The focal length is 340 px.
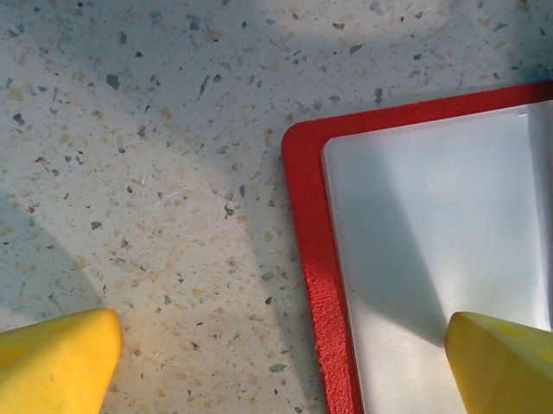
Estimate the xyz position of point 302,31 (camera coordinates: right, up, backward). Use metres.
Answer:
(0.007, 0.048, -0.092)

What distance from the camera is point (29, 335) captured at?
73 millimetres

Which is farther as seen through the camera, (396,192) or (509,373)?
(396,192)

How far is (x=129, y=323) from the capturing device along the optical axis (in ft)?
0.312

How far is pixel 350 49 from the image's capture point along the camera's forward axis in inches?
3.63

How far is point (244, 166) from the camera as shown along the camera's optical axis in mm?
93

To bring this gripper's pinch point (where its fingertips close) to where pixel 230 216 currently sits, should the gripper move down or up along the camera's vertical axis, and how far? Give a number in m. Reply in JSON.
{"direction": "up", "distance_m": 0.032}

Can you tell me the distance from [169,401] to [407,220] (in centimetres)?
8.6

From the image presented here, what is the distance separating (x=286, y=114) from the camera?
93 millimetres

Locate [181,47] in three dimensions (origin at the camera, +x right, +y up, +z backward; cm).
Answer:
(-2.6, 4.3, -9.1)

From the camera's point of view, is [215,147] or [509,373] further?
[215,147]

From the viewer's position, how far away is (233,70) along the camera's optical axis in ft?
0.301

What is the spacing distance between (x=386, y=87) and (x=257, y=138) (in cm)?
3.8

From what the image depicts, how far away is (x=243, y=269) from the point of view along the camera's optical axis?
0.311 ft

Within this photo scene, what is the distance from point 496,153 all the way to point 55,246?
0.410 feet

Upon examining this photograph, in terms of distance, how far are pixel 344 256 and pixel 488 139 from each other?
51 millimetres

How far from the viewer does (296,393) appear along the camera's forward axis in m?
0.097

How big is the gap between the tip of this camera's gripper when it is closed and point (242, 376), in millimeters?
19

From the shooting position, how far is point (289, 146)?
8.7 cm

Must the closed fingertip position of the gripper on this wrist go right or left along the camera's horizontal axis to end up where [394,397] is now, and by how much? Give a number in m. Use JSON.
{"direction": "right", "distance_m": 0.033}

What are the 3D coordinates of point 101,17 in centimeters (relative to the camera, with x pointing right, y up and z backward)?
(-4.8, 5.1, -9.0)

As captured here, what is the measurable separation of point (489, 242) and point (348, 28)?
0.072 meters

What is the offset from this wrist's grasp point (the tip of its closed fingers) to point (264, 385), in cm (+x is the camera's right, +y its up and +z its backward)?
(-0.5, -1.8, -0.4)

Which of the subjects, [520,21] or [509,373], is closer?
[509,373]
